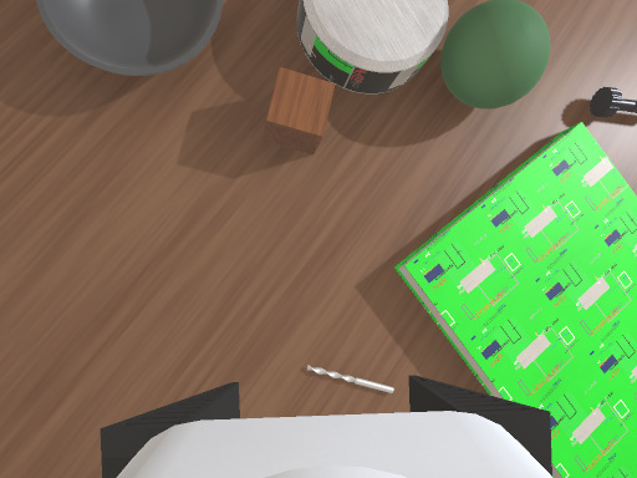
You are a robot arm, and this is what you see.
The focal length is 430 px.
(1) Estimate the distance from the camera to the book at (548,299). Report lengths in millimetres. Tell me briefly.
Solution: Depth: 251 mm.
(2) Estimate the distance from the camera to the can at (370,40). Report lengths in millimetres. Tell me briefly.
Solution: Depth: 232 mm.
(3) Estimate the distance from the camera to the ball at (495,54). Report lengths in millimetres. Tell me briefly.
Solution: Depth: 224 mm.
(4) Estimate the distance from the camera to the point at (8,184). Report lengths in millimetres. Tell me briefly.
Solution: Depth: 224 mm.
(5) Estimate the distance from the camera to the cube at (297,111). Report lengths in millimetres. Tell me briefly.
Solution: Depth: 224 mm.
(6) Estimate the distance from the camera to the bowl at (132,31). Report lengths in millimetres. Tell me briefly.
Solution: Depth: 241 mm.
